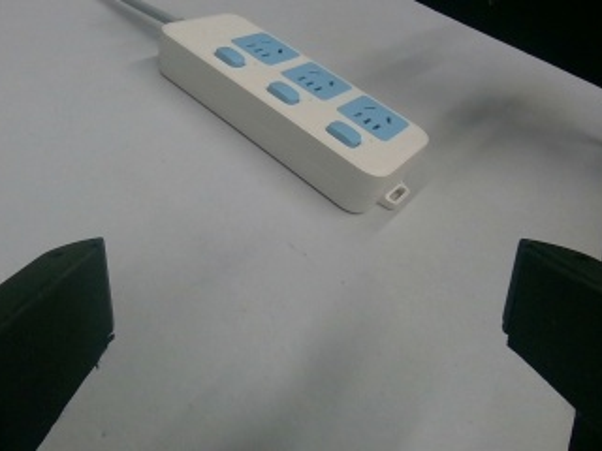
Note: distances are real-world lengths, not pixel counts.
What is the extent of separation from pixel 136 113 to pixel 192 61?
4.6 centimetres

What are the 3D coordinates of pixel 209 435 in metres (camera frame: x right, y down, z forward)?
(-0.030, 0.068, 0.130)

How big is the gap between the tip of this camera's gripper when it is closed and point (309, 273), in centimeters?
7.3

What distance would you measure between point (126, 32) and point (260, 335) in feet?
0.798

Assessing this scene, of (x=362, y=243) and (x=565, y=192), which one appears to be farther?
(x=565, y=192)

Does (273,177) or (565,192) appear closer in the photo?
(273,177)

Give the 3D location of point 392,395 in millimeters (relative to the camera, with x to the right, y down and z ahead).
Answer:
(34, 65, 159)

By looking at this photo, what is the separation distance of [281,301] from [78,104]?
15.8 centimetres

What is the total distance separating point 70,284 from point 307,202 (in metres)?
0.156

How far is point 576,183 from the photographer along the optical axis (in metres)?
0.320

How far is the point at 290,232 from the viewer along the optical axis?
199 millimetres

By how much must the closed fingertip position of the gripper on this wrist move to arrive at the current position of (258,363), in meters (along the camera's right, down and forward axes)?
(-0.016, 0.044, 0.037)

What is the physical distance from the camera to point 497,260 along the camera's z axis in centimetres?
23.2

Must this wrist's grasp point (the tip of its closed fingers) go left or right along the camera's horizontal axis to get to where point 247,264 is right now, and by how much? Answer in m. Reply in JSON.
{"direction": "left", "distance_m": 0.025}

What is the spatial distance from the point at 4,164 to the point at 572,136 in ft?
1.399

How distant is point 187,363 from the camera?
14.2cm

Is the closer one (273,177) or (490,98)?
(273,177)

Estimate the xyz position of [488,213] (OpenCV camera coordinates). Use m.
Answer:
(0.114, -0.007, 0.259)

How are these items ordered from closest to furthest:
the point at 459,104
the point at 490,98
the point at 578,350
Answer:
the point at 578,350
the point at 459,104
the point at 490,98

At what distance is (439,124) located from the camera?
319 mm

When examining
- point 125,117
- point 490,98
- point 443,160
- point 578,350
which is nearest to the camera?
point 578,350

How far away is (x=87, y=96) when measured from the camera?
223 millimetres

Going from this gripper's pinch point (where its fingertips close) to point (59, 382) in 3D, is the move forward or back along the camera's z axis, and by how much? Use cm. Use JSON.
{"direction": "back", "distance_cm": 4.6}

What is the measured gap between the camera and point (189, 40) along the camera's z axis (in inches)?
9.42

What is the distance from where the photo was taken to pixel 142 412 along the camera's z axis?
0.127 metres

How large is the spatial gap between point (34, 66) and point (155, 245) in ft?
0.492

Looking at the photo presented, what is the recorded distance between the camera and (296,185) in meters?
0.224
